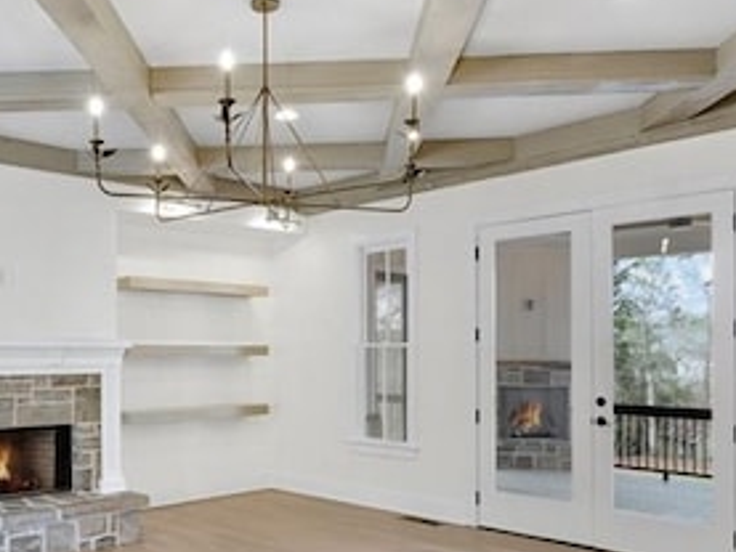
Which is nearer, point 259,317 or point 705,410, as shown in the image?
point 705,410

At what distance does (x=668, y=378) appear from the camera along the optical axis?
5.26 meters

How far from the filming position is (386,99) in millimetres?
4567

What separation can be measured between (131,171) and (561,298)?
3.37 metres

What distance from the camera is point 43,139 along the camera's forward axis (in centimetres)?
536

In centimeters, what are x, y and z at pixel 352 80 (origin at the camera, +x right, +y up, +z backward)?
(-12, 101, -418)

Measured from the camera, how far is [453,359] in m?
6.31

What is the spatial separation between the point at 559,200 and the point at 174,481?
4.00 meters

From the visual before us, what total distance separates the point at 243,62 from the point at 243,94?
0.24 metres

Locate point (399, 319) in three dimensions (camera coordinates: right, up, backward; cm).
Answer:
(24, -40, -680)

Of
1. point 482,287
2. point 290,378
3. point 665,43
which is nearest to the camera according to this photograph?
point 665,43

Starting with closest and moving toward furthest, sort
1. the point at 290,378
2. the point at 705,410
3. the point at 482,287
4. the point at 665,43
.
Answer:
the point at 665,43 → the point at 705,410 → the point at 482,287 → the point at 290,378

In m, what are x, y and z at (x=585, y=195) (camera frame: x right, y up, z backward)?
(1.46, 0.53, -5.69)

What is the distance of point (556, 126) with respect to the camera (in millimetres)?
5769

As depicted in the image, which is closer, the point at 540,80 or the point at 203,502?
the point at 540,80

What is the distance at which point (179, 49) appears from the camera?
12.5 feet

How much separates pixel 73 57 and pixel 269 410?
4.38m

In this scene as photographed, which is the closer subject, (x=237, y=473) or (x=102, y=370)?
(x=102, y=370)

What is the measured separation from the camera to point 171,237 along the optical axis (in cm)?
691

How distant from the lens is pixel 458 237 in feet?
20.9

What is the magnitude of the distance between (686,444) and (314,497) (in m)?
3.31

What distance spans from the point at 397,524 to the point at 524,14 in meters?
3.95

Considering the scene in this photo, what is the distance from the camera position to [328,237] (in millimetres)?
7356
